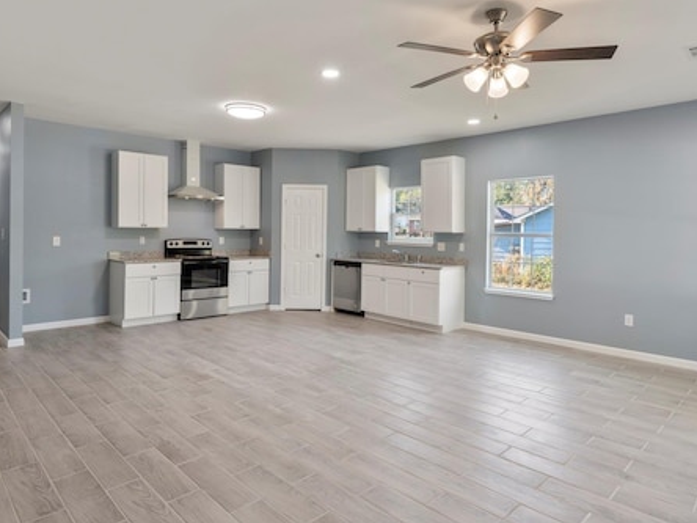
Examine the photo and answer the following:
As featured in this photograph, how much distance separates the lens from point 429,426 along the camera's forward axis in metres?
3.23

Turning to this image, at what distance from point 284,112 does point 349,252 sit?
10.6 ft

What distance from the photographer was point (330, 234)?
7507mm

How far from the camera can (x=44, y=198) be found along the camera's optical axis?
19.0 ft

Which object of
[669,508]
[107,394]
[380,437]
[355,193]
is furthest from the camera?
[355,193]

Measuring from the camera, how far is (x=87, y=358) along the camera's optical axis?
469 cm

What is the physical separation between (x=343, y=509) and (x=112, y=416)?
197 centimetres

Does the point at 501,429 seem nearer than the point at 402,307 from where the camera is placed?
Yes

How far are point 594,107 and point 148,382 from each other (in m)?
5.19

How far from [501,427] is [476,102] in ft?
10.2

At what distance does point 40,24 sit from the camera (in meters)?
2.85

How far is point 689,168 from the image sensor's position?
14.6 feet

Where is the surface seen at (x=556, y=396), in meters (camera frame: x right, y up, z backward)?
(1.72, -1.11, -3.79)

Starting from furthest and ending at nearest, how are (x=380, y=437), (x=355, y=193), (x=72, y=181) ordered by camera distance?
(x=355, y=193) > (x=72, y=181) > (x=380, y=437)

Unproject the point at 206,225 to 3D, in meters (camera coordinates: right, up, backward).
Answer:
(-2.35, 0.61, -7.41)

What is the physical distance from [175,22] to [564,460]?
3657 millimetres

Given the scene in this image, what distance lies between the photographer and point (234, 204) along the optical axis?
7.39 meters

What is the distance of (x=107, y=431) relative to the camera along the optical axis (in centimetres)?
311

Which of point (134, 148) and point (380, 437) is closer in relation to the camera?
point (380, 437)

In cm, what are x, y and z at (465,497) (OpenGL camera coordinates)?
(61, -121, -241)

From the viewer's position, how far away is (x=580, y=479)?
258 centimetres

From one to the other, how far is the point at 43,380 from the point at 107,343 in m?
1.30
